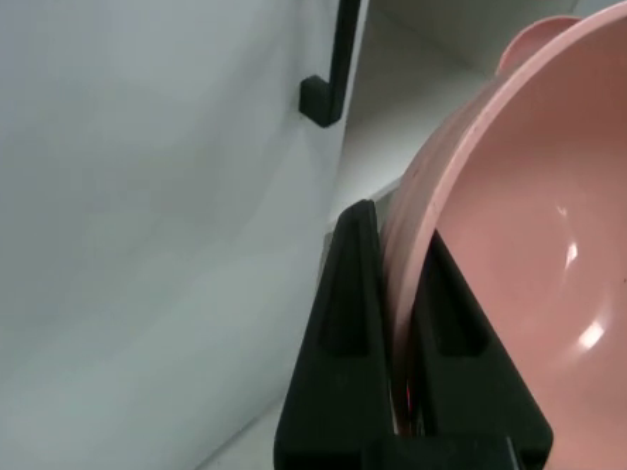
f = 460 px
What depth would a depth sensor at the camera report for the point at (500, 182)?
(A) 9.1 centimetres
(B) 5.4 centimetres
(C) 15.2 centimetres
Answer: C
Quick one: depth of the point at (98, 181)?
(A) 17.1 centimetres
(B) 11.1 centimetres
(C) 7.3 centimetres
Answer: A
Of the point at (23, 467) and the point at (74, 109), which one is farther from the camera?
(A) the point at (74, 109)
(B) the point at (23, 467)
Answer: B
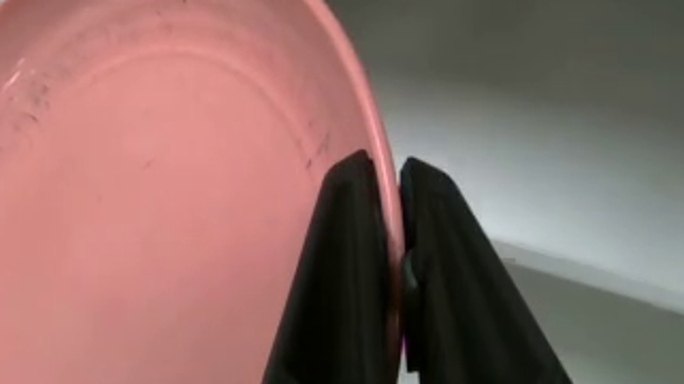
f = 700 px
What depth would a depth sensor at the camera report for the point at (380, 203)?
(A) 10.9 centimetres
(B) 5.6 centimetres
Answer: A
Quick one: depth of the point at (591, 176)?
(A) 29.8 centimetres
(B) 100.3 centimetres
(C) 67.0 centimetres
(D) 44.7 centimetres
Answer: A
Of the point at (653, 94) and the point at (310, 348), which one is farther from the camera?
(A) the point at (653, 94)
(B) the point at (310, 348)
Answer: A
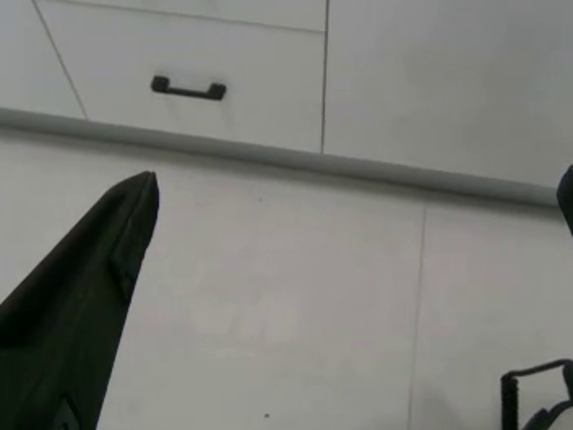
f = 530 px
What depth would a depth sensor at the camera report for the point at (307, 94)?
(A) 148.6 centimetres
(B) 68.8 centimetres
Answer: B
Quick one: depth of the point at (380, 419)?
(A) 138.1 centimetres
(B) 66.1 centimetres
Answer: B
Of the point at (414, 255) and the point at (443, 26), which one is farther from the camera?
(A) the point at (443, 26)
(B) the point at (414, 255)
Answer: B
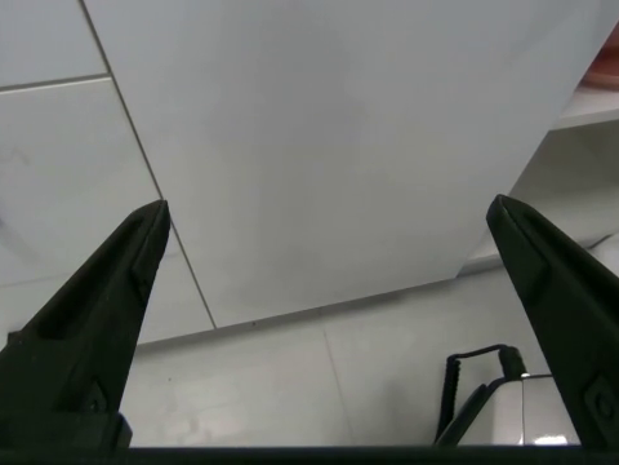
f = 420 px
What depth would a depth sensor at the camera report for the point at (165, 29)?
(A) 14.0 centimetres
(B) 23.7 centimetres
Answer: B
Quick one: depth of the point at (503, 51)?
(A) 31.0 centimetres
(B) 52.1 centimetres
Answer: A
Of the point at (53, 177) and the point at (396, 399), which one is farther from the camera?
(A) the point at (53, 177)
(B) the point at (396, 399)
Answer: B
